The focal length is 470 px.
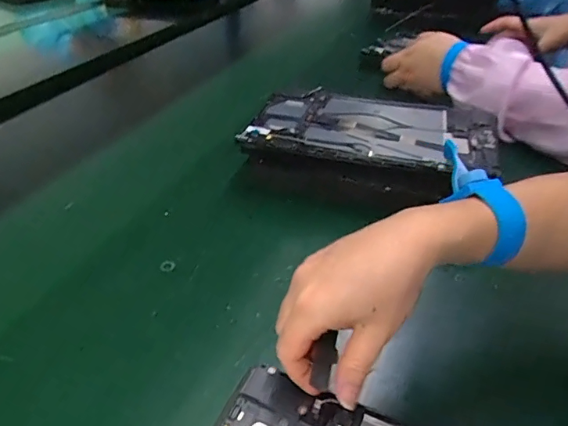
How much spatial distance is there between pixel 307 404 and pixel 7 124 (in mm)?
655

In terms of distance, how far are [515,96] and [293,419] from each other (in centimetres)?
45.0

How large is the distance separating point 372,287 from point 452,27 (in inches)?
38.02

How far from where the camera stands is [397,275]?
23.1cm

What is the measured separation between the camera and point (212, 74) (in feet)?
3.909

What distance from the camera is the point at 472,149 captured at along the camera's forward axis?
1.436 ft

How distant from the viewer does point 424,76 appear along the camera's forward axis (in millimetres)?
656

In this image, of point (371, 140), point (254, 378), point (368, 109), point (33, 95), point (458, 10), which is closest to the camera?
point (254, 378)

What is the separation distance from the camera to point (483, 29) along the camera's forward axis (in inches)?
30.27

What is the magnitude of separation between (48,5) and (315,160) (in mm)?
1120

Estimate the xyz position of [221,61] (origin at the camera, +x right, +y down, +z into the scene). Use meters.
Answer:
(-0.158, -0.385, 1.188)

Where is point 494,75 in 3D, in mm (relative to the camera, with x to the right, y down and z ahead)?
(244, -159, 541)

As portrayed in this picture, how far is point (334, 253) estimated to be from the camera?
24.8 centimetres

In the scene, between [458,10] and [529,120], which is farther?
[458,10]

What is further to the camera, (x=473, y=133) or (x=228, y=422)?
(x=473, y=133)

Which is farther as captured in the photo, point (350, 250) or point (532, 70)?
point (532, 70)

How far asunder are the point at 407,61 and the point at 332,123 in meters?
0.236

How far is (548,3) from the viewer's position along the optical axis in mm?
989

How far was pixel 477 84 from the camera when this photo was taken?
1.809 feet

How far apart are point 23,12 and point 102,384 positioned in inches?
49.02

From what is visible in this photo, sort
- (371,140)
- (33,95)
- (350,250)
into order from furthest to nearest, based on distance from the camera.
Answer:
(33,95) > (371,140) > (350,250)

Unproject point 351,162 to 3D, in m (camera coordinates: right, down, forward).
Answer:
(0.062, -0.046, 0.426)

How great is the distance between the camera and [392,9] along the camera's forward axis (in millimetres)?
961
